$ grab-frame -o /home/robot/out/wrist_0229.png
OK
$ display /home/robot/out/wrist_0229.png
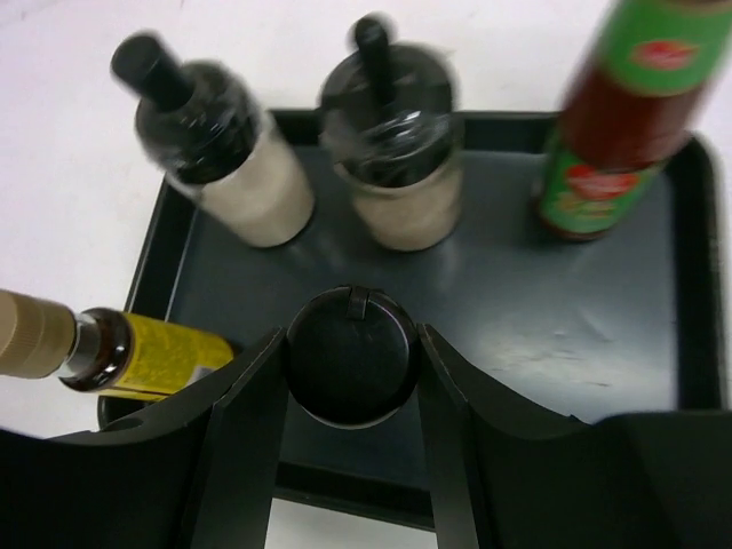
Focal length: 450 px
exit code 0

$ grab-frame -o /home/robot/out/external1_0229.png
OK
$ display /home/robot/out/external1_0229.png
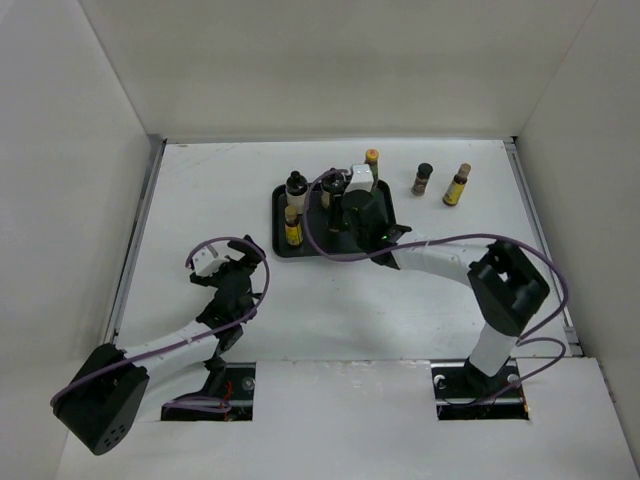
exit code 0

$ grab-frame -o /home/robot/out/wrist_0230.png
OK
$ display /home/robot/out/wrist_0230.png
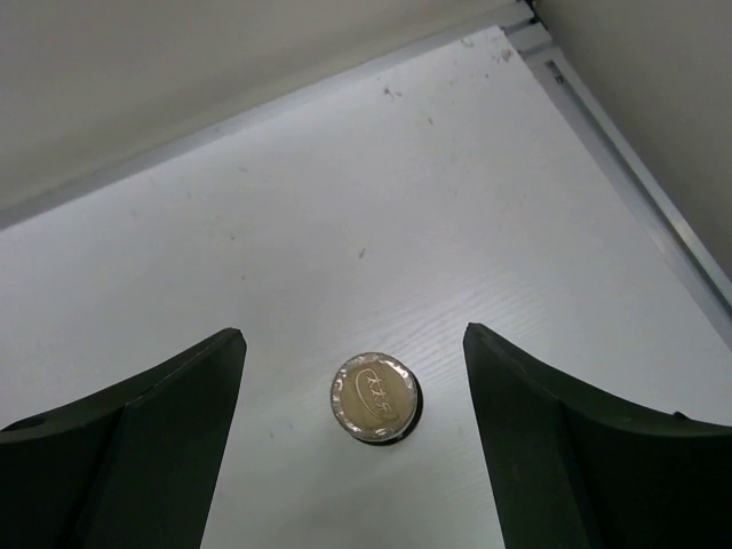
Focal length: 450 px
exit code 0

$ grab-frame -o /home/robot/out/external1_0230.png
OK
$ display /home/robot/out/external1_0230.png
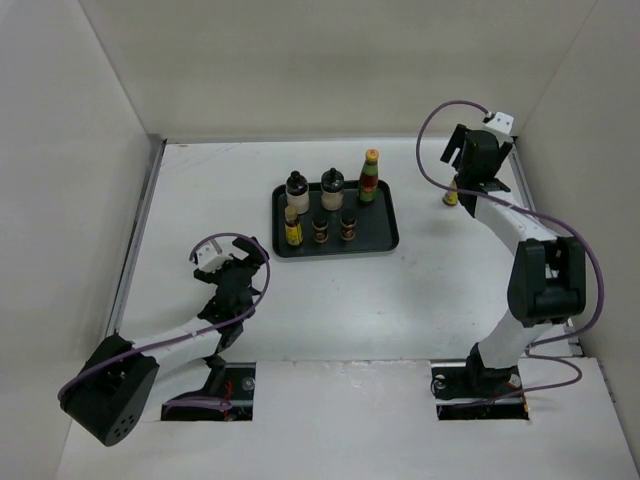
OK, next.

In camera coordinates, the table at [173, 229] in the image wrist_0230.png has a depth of 33.6 cm.
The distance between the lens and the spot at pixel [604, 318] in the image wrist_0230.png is 29.6 cm.
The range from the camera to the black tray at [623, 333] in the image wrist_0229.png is 24.9 cm.
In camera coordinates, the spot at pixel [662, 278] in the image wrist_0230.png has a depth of 30.2 cm.
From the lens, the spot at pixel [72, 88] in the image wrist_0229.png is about 39.1 cm away.
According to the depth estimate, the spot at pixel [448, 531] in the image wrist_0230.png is 26.4 cm from the camera.
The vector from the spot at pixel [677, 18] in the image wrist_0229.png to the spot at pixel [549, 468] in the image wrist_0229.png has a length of 14.6 cm.
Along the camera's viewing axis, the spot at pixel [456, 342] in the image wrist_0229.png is 26.5 cm out.
